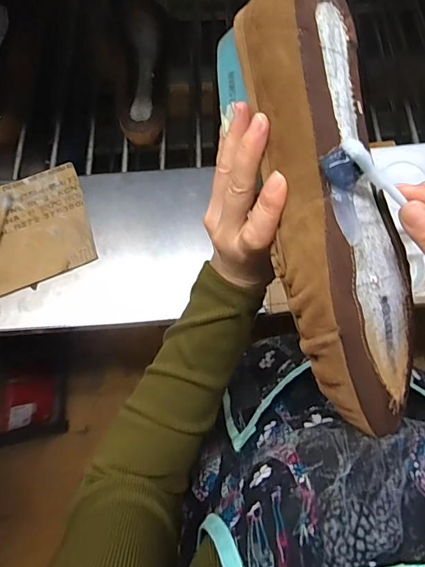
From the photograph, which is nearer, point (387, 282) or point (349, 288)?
point (349, 288)

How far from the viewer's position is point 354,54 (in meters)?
0.24

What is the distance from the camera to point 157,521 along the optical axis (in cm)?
33.0

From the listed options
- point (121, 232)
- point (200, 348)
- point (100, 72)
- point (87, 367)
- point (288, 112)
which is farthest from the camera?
point (87, 367)

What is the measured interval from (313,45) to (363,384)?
0.626ft

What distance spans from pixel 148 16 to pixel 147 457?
0.74 metres

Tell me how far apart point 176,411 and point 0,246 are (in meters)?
0.46

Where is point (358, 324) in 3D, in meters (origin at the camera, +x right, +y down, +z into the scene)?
(0.079, 0.020, 0.231)

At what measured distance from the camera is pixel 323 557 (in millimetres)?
238

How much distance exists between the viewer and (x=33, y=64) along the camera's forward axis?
783 mm

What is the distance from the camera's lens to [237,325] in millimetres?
350

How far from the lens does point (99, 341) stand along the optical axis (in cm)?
148.2

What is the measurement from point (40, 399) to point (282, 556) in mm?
1296

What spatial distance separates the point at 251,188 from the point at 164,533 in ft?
0.79

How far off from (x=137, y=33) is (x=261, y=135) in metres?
0.63

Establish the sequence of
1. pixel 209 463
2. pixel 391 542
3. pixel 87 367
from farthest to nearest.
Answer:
pixel 87 367, pixel 209 463, pixel 391 542

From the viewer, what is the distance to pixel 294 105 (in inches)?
8.56

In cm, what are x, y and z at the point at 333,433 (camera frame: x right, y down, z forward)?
(7.5, 8.7, 27.6)

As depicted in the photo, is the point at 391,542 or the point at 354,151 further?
the point at 391,542

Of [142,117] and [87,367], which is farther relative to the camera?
[87,367]

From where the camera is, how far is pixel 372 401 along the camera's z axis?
0.25m

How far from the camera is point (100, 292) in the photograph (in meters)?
0.66

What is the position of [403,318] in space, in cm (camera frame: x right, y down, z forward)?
(12.5, 2.1, 27.4)
